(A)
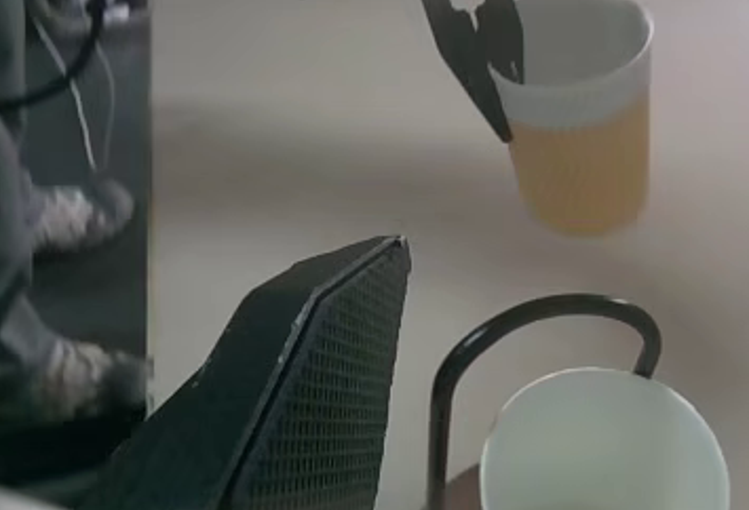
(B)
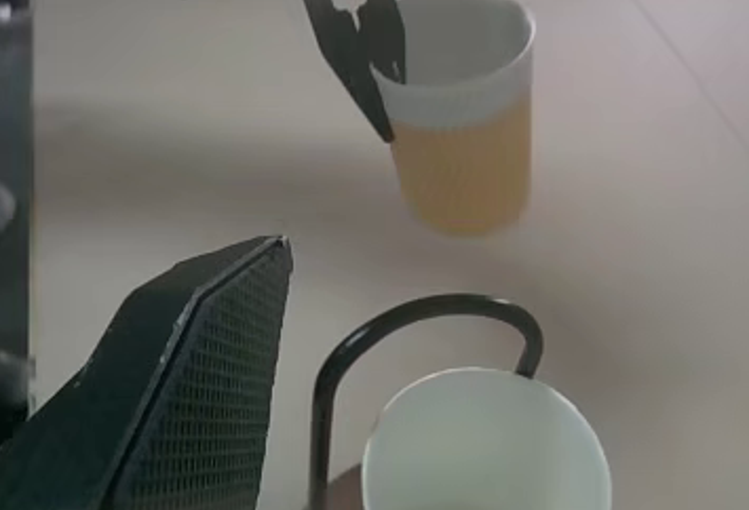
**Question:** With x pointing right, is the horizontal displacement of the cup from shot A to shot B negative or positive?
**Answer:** negative

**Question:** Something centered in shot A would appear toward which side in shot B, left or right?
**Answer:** left

